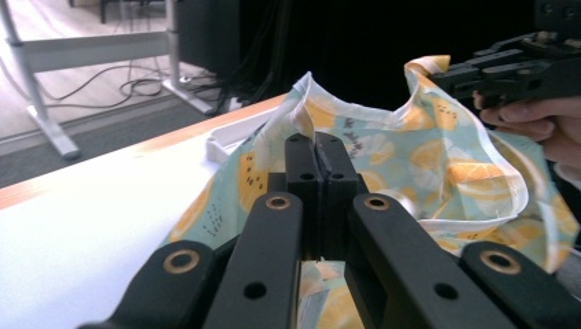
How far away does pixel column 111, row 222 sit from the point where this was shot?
0.35 m.
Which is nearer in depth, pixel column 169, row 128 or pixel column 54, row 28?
Pixel column 169, row 128.
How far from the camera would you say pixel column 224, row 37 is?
1.80 m.
